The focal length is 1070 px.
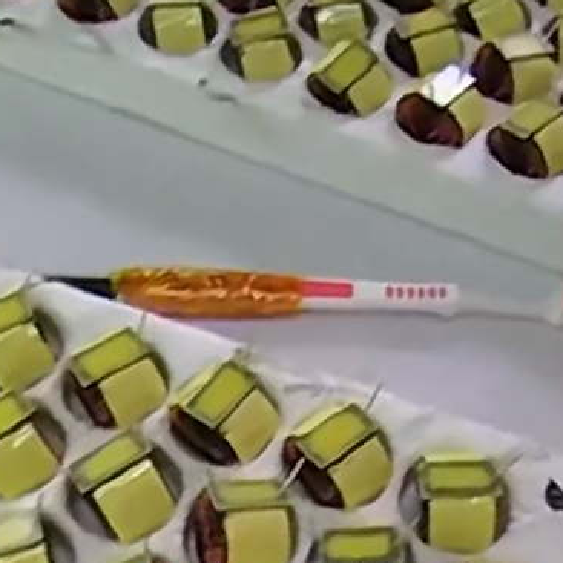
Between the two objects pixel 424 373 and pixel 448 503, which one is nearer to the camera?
pixel 448 503

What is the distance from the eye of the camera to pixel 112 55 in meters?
0.432

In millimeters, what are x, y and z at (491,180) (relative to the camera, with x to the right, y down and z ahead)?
(78, -37, 395)

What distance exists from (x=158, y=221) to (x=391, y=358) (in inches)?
4.58

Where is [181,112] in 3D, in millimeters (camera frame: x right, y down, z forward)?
(-39, -67, 429)

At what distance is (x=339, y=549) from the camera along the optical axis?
29.9 centimetres

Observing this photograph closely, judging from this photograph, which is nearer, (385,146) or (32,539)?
(32,539)

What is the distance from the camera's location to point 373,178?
412 millimetres

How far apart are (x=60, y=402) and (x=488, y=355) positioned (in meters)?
0.156

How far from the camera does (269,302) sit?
38.5 centimetres

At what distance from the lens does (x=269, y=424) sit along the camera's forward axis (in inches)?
13.02

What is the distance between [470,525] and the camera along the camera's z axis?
0.310 meters

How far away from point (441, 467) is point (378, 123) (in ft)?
0.493

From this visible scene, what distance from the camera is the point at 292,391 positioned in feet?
1.119

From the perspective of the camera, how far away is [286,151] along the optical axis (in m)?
0.421

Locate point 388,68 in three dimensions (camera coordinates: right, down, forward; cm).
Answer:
(4.3, -8.5, 42.9)

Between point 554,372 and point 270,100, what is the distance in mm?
150

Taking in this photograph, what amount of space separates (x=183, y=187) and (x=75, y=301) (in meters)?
0.092

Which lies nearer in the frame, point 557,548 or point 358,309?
point 557,548

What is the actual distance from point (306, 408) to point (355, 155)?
0.386 feet

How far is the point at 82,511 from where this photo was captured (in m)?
0.316
